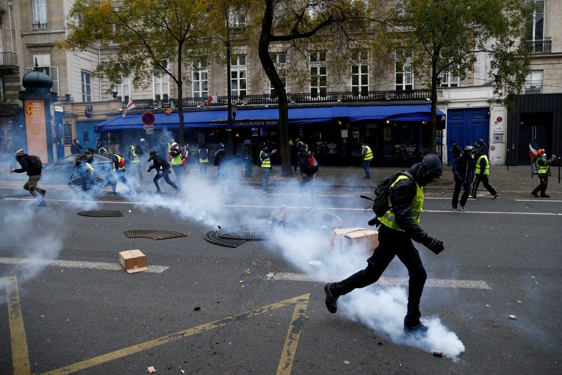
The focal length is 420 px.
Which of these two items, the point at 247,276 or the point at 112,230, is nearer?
the point at 247,276

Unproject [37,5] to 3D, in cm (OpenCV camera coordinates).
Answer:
(-1722, -1284, 2993)

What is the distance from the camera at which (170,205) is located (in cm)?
1094

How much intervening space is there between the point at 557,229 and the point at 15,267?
9444mm

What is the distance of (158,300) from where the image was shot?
188 inches

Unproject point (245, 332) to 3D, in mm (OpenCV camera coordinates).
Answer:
(-338, 1367, 3995)

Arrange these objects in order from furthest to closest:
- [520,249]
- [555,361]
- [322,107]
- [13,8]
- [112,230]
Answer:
[13,8] > [322,107] > [112,230] > [520,249] > [555,361]

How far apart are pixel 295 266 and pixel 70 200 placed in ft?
29.1

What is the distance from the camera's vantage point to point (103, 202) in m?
11.7

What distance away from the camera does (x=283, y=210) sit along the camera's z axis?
8.45 m

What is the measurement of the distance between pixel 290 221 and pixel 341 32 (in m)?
10.6

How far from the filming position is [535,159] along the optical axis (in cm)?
1281

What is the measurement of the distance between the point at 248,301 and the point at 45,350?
78.1 inches

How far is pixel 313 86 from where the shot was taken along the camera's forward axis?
2529 cm

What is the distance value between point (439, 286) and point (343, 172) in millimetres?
15418

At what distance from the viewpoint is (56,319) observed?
431 cm

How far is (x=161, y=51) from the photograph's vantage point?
62.7 ft

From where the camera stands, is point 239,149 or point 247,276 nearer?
point 247,276

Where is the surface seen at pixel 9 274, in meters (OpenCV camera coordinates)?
(-3.62, 1.16, 5.65)

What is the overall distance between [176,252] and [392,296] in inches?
139

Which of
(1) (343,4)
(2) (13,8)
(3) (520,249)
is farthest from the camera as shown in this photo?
(2) (13,8)

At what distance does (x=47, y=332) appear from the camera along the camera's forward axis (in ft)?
13.2

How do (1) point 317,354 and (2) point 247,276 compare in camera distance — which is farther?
(2) point 247,276
